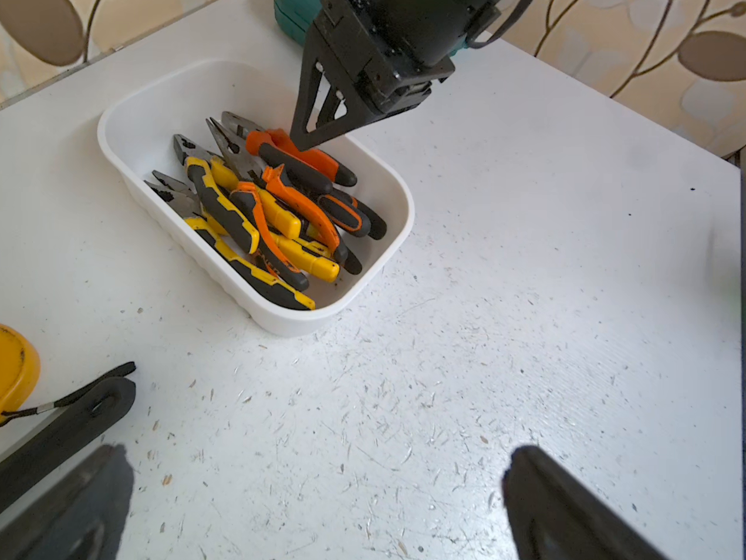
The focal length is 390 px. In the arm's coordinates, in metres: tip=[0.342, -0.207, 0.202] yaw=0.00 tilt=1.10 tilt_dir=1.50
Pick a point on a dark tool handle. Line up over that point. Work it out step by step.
Dark tool handle: at (104, 403)
Spot straight below the gripper: (277, 511)
Gap right in the image ≈ -0.117 m
Gap up in the image ≈ 0.054 m
Image right, in the arm's axes = (cos(yaw), sin(yaw)) = (cos(0.00), sin(0.00)) = (1.000, 0.000)
Image up, in the arm's axes = (-sin(yaw), cos(yaw)) = (0.000, 1.000)
Move = gap right × image right + gap up × image up = -0.117 × (1.000, 0.000) + 0.054 × (0.000, 1.000) = (-0.117, 0.054) m
Target = tip + move = (0.342, -0.207) + (-0.117, 0.054) = (0.225, -0.153) m
Length of the move = √((-0.117)² + 0.054²) = 0.129 m
Lined up already (within 0.02 m)? 0.129 ≥ 0.02, so no
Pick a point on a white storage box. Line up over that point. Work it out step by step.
White storage box: at (166, 107)
Spot straight below the gripper: (277, 511)
Gap right in the image ≈ -0.123 m
Gap up in the image ≈ 0.292 m
Image right, in the arm's axes = (cos(yaw), sin(yaw)) = (cos(0.00), sin(0.00)) = (1.000, 0.000)
Image up, in the arm's axes = (-sin(yaw), cos(yaw)) = (0.000, 1.000)
Move = gap right × image right + gap up × image up = -0.123 × (1.000, 0.000) + 0.292 × (0.000, 1.000) = (-0.123, 0.292) m
Target = tip + move = (0.342, -0.207) + (-0.123, 0.292) = (0.219, 0.085) m
Length of the move = √((-0.123)² + 0.292²) = 0.317 m
Lined up already (within 0.02 m)? 0.317 ≥ 0.02, so no
